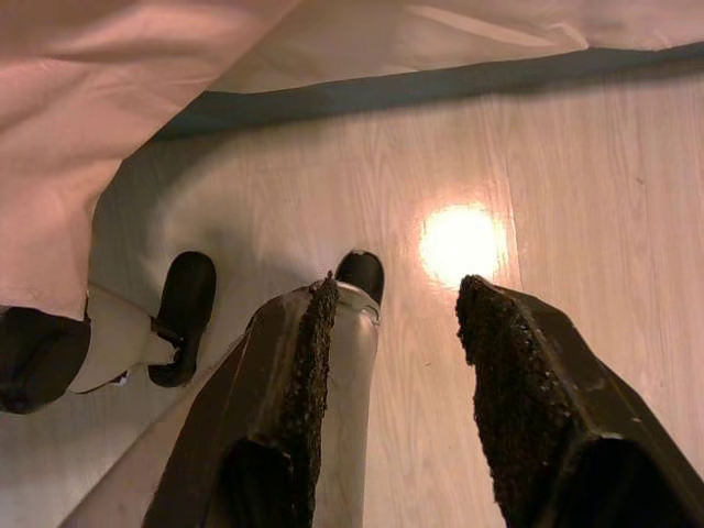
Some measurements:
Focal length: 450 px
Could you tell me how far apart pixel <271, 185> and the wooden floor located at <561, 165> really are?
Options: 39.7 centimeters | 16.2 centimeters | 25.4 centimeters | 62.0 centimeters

39.7 centimeters

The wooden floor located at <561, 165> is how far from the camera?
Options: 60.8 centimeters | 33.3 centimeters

60.8 centimeters

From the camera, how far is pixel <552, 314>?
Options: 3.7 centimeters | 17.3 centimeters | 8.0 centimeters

8.0 centimeters

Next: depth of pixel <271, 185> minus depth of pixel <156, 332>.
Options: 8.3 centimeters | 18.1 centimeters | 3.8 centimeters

8.3 centimeters

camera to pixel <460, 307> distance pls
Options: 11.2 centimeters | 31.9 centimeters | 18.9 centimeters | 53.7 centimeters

11.2 centimeters

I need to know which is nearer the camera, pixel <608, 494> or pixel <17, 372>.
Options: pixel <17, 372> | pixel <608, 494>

pixel <608, 494>

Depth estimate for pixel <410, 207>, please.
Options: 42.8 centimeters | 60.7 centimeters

60.7 centimeters

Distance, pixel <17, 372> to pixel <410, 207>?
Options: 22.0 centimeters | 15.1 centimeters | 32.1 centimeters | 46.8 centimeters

46.8 centimeters

